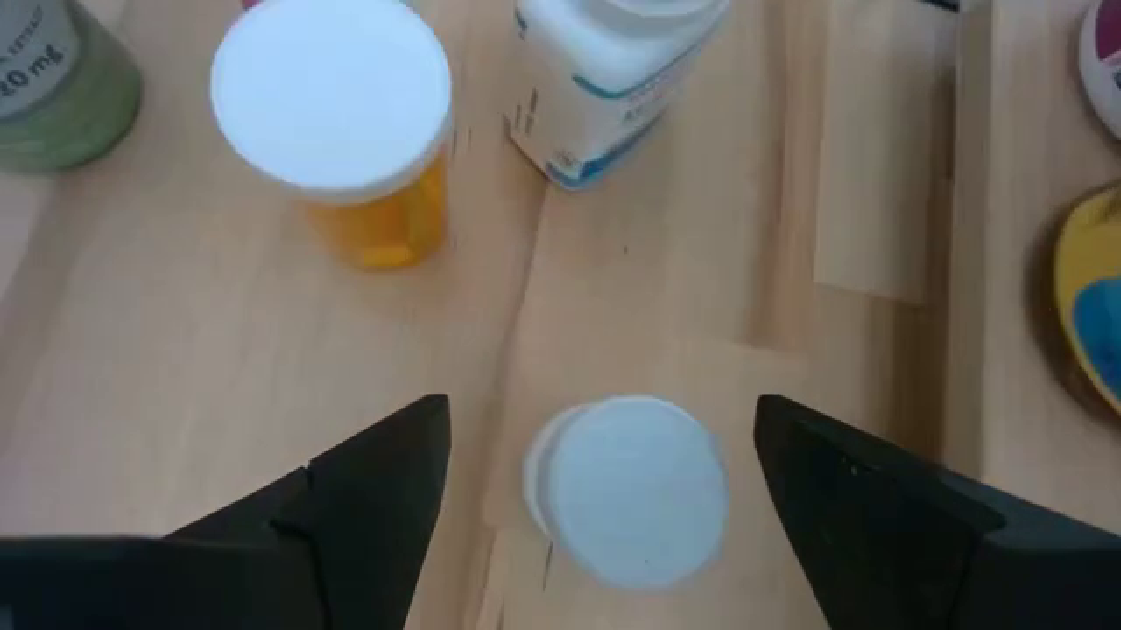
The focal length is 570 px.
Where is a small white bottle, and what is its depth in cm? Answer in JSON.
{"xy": [633, 487], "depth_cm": 9.9}
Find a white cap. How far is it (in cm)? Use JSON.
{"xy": [351, 130], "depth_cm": 10.7}
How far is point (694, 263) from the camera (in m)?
0.185
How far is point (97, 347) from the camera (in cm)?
15.4
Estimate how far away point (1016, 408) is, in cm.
13.9
